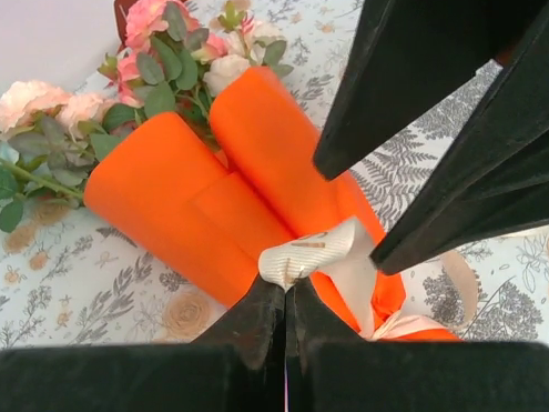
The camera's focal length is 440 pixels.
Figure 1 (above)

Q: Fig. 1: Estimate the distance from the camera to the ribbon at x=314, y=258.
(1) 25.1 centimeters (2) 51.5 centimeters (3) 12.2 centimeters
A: (3)
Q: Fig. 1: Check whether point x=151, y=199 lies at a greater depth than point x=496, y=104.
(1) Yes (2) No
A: (1)
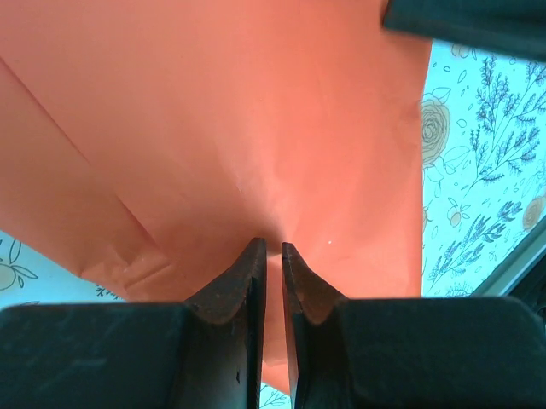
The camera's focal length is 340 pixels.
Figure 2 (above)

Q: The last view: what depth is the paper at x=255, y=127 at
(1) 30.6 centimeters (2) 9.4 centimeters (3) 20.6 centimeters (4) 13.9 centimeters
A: (4)
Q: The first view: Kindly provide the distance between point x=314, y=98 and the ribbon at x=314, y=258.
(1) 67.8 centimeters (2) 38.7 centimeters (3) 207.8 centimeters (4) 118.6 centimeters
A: (2)
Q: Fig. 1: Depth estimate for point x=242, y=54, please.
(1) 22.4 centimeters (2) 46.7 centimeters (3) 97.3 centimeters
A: (2)
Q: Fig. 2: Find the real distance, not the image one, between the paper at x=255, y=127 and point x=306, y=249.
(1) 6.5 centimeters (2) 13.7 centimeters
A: (1)
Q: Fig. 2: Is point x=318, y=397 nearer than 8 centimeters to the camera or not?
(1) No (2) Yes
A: (2)
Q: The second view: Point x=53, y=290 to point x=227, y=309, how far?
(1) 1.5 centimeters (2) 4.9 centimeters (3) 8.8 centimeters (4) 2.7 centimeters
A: (3)
